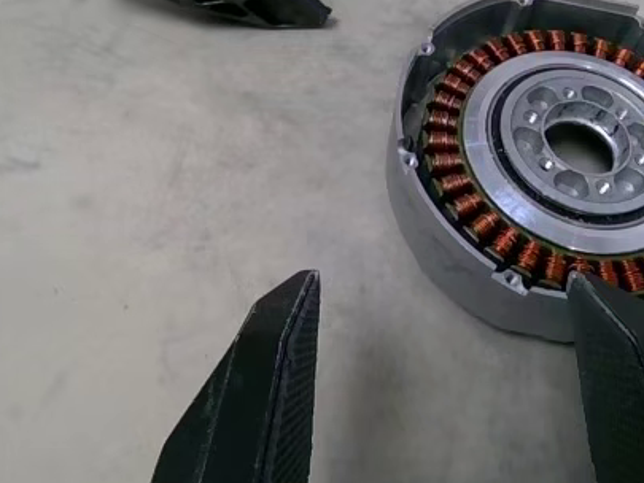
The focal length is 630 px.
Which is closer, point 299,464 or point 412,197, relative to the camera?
point 299,464

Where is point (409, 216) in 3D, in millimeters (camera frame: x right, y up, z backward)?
(19, 5, -134)

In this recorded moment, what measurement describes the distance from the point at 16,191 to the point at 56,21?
0.185 feet

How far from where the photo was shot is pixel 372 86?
0.565 ft

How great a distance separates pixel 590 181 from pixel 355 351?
2.49 inches

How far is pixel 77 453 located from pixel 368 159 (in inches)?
3.63

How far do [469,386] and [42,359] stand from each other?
0.09 meters

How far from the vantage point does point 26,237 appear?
0.15m

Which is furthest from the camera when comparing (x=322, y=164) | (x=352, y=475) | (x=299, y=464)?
(x=322, y=164)

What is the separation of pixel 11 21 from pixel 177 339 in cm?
10.7

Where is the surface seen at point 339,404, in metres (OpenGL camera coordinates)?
(0.004, -0.034, -0.133)

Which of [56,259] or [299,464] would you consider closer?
[299,464]

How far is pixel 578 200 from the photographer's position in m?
0.13

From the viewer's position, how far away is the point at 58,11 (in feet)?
0.59

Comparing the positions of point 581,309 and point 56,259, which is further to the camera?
point 56,259

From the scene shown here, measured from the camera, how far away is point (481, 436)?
130 millimetres

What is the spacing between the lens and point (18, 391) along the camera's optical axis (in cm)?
13.3

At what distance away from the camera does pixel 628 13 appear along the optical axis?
15.3 cm

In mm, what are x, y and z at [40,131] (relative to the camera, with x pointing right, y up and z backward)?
(-70, 28, -162)

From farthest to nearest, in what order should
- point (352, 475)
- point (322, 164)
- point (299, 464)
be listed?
1. point (322, 164)
2. point (352, 475)
3. point (299, 464)

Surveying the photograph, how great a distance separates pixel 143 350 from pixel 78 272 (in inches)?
0.95

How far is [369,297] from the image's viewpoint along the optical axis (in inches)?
5.67

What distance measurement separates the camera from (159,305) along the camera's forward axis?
0.14 m
